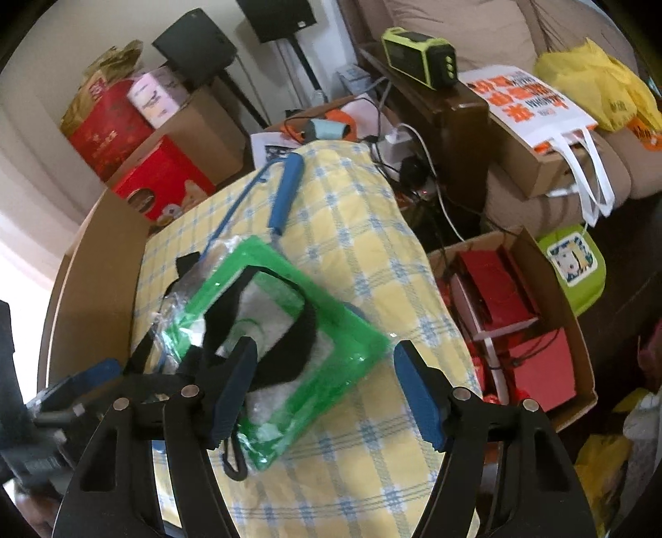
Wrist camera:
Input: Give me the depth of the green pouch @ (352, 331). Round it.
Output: Close to 6 in.
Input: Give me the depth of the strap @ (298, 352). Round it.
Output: Close to 5 in.
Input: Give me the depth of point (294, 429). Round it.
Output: Close to 5 in.
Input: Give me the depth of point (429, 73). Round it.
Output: Close to 11 in.
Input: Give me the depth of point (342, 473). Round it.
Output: Close to 5 in.
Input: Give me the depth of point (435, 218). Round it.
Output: Close to 18 in.
